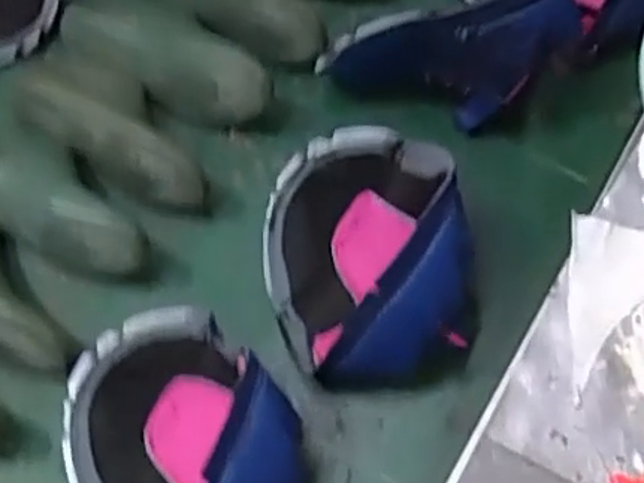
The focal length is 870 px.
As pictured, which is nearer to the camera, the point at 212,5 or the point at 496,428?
the point at 496,428

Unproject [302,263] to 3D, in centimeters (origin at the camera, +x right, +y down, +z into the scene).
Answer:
(-1.6, 1.9, 72.1)

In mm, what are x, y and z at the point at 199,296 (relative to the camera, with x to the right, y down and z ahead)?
(-103, 47, 731)

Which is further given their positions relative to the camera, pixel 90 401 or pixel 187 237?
pixel 187 237

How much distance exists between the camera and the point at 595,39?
0.842 metres

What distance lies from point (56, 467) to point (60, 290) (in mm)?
163

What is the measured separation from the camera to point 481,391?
26.11 inches

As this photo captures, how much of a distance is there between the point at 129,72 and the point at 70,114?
0.282 ft

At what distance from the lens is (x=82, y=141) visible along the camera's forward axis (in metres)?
0.725

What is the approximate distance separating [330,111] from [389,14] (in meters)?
0.122

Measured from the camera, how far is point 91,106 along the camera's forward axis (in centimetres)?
69.9

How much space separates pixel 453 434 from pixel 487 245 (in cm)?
24.8

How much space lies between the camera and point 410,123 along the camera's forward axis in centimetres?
77.7

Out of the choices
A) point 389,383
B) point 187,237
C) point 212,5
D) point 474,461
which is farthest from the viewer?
point 212,5

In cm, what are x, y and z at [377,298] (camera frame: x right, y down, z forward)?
(3.8, 3.9, 60.2)

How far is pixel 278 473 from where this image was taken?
56.1 cm

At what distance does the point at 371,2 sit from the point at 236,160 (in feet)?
0.745

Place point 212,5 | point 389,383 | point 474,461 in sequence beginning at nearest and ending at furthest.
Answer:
1. point 474,461
2. point 389,383
3. point 212,5

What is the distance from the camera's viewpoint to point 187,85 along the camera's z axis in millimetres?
752

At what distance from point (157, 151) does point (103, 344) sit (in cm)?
16.1

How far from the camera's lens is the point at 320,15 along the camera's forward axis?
82.0 centimetres

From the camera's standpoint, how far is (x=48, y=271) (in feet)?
2.429

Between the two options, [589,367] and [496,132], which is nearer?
[589,367]
